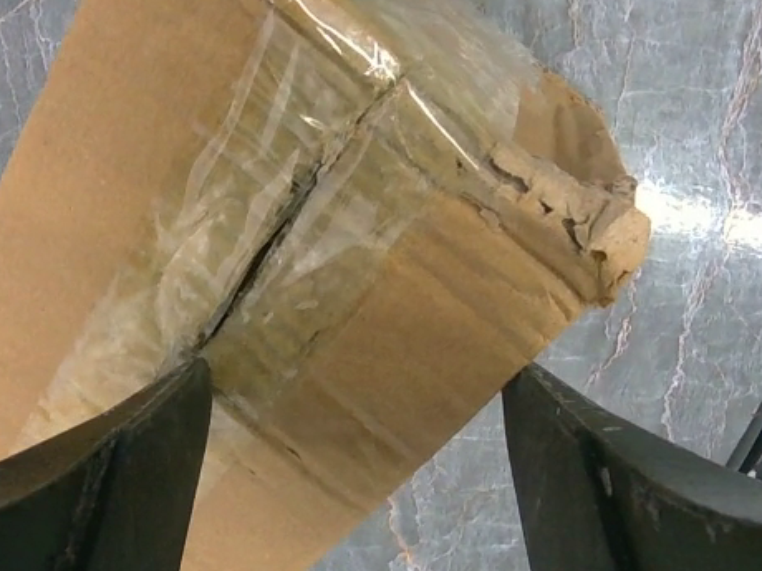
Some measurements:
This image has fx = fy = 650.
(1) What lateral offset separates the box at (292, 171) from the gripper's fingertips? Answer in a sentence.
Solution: I'd say 1.1 cm left.
